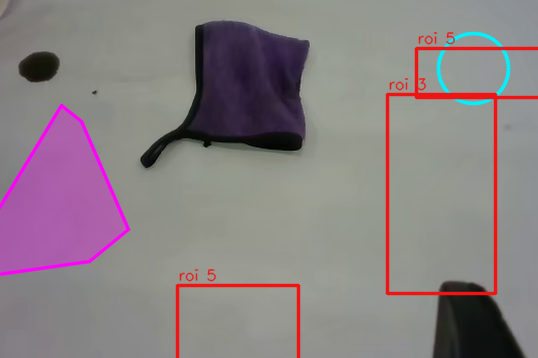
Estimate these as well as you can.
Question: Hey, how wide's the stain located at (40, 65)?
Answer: 3.7 centimetres

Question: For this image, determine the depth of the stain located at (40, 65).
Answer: 58.7 centimetres

